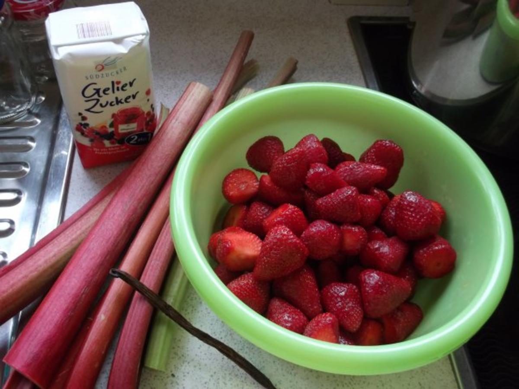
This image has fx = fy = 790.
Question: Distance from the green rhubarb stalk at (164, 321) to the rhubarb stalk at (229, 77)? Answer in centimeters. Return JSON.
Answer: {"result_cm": 25.9}

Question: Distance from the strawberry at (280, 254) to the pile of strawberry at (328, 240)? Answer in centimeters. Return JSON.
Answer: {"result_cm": 4.0}

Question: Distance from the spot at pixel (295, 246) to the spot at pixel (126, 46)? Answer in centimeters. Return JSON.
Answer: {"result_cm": 20.0}

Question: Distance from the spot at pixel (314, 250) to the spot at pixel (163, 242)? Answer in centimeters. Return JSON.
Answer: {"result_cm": 12.6}

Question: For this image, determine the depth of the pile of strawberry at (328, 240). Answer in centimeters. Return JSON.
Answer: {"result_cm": 57.3}

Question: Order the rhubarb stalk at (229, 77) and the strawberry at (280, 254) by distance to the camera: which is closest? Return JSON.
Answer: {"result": "strawberry"}

